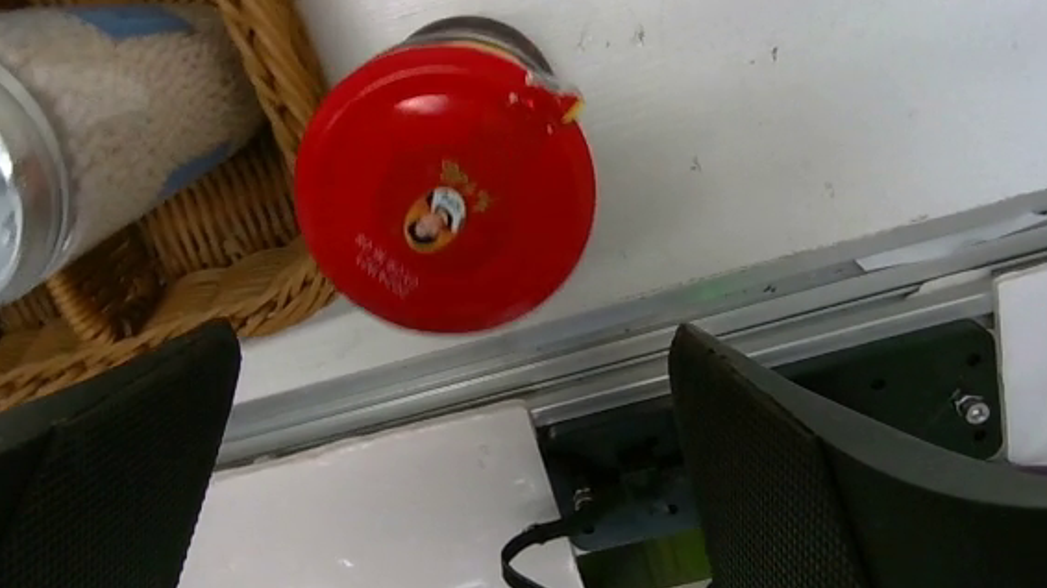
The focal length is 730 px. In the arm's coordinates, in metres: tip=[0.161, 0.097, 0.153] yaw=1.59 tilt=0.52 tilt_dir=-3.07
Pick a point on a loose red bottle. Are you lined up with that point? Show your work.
Loose red bottle: pixel (446, 187)
Where the gripper would land: (457, 307)
Offset right in the picture ≈ -0.002 m
Offset up in the picture ≈ 0.028 m
Picture right, in the arm's axes = (cos(yaw), sin(yaw)) = (cos(1.59), sin(1.59)) = (-0.019, 1.000)
Picture up, in the arm's axes = (-sin(yaw), cos(yaw)) = (-1.000, -0.019)
Move = offset right × picture right + offset up × picture up = -0.002 × (-0.019, 1.000) + 0.028 × (-1.000, -0.019) = (-0.028, -0.003) m
Goal = tip + move = (0.161, 0.097) + (-0.028, -0.003) = (0.133, 0.094) m
Length of the move = √((-0.028)² + (-0.003)²) = 0.028 m
Lined up (within 0.02 m)? 0.028 ≥ 0.02, so no
